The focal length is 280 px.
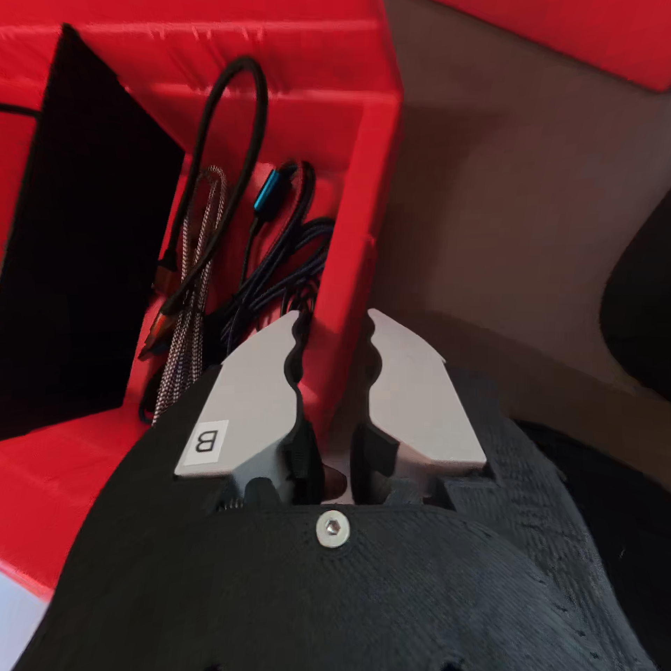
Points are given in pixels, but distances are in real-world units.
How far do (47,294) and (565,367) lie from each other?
0.872ft

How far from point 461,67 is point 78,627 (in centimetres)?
25.8

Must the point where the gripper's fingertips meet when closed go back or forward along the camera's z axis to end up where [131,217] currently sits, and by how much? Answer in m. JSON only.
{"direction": "forward", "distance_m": 0.026}

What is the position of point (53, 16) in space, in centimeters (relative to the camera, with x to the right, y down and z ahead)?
(-12.4, -14.1, 12.4)

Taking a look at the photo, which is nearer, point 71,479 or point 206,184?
point 71,479

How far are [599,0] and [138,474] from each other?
0.241m

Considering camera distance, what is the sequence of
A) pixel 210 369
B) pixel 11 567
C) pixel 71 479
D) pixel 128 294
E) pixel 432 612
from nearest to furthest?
pixel 432 612, pixel 210 369, pixel 11 567, pixel 71 479, pixel 128 294

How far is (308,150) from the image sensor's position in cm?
16.0

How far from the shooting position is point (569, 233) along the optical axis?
0.482ft

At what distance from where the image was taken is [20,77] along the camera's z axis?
165mm

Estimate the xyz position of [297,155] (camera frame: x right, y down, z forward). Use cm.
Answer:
(-2.2, -10.6, 16.6)

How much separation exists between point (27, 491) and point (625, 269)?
0.312 meters

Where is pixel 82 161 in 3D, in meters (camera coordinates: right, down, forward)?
(-0.126, -0.087, 0.140)

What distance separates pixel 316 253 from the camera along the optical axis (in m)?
0.162

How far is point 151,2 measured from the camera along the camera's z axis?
0.109 metres

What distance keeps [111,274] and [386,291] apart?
0.538 feet

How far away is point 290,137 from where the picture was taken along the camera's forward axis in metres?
0.154

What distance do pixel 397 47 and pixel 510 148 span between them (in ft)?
0.313

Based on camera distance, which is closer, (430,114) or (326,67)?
(326,67)

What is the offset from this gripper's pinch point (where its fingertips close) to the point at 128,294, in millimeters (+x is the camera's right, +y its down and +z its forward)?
(-132, -16, 37)

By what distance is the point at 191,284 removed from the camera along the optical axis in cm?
16.1

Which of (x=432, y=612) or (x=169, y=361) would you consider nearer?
(x=432, y=612)

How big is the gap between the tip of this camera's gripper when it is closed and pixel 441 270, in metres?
0.070

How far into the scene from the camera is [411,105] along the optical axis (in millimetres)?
169

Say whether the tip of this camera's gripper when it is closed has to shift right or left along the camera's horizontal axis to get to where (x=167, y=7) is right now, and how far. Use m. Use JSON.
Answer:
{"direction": "left", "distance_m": 0.065}

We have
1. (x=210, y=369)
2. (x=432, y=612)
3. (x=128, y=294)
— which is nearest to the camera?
(x=432, y=612)

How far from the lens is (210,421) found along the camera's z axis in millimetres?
74
